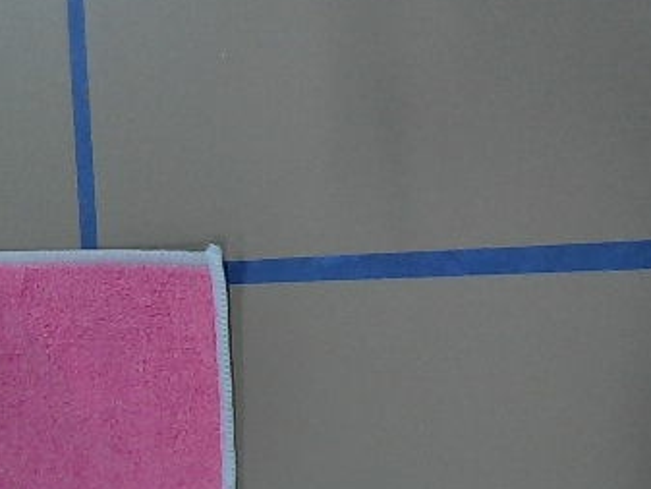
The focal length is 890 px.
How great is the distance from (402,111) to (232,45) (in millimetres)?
86

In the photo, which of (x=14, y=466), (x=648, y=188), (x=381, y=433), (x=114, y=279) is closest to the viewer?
(x=648, y=188)

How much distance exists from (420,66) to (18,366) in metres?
0.246

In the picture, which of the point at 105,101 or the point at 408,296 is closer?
the point at 408,296

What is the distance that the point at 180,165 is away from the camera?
1.310 ft

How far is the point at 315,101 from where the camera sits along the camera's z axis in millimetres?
364

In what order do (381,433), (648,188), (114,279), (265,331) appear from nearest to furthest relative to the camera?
(648,188), (381,433), (265,331), (114,279)

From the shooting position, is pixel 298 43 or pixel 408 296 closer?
pixel 408 296

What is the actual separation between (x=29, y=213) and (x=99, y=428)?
108mm

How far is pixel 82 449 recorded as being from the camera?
427mm

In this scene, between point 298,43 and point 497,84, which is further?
point 298,43

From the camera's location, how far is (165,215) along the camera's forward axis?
1.325ft

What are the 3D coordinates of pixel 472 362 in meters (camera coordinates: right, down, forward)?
(0.055, 0.044, 0.330)

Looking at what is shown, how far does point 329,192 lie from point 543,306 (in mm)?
99

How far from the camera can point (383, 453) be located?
0.349 metres

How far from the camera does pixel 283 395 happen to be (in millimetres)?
373

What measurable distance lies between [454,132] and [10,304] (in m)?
0.241

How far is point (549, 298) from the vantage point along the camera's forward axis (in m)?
0.314

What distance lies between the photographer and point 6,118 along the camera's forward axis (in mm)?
453

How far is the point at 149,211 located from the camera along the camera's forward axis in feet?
1.340

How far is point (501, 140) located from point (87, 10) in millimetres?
212

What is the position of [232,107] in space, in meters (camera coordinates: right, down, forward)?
(-0.039, -0.058, 0.385)

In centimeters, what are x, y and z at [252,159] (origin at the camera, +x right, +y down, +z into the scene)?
(-3.0, -3.5, 38.0)
